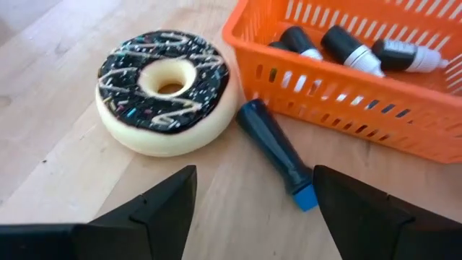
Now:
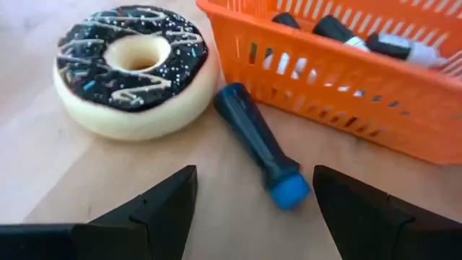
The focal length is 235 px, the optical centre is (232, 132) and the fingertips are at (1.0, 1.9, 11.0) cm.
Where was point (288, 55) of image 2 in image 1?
[303, 78]
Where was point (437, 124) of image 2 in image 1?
[439, 131]
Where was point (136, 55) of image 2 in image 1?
[164, 76]
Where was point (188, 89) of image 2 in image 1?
[215, 109]
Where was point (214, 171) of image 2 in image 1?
[240, 179]
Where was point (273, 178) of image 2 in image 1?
[294, 184]
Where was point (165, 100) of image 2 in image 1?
[197, 121]
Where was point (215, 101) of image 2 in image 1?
[237, 116]
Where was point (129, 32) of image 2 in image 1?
[157, 57]
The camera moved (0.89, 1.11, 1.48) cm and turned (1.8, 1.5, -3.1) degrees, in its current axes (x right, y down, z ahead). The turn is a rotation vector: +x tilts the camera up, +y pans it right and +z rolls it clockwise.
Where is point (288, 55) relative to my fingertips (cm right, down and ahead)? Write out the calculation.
In image 1: (303, 78)
Lens distortion: small
With the camera's turn undone = (303, 78) rotated by (-1.8, -1.5, 3.1) degrees = (298, 90)
Disparity in y = 90 - 55 = 35 px
Pixels from centre = 90 - 132 = -42 px
Depth = (focal length * move down - pixels from centre * move ahead) / disparity = (235 * 1.11 - (-42) * 1.48) / 35 = (260.85 - (-62.16)) / 35 = 323.01 / 35 = 9.2 cm
Right of the camera = (x - centre x) * depth / focal length = (288 - 232) * 9.2 / 235 = 2.2 cm
Down from the camera = (y - centre y) * depth / focal length = (55 - 132) * 9.2 / 235 = -3.0 cm
From the fingertips = (right, down, depth) - fingertips = (2.2, -3.0, 9.2) - (1.0, 1.9, 11.0) = (1.2, -4.9, -1.8) cm
Between the fingers? no
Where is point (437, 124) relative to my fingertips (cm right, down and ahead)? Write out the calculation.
In image 1: (439, 131)
Lens distortion: small
With the camera's turn undone = (439, 131) rotated by (-1.8, -1.5, 3.1) degrees = (428, 149)
Disparity in y = 149 - 124 = 25 px
Pixels from centre = 149 - 132 = 17 px
Depth = (focal length * move down - pixels from centre * move ahead) / disparity = (235 * 1.11 - 17 * 1.48) / 25 = (260.85 - 25.16) / 25 = 235.69 / 25 = 9.4 cm
Right of the camera = (x - centre x) * depth / focal length = (437 - 232) * 9.4 / 235 = 8.2 cm
Down from the camera = (y - centre y) * depth / focal length = (124 - 132) * 9.4 / 235 = -0.3 cm
From the fingertips = (right, down, depth) - fingertips = (8.2, -0.3, 9.4) - (1.0, 1.9, 11.0) = (7.2, -2.2, -1.6) cm
Between the fingers? no
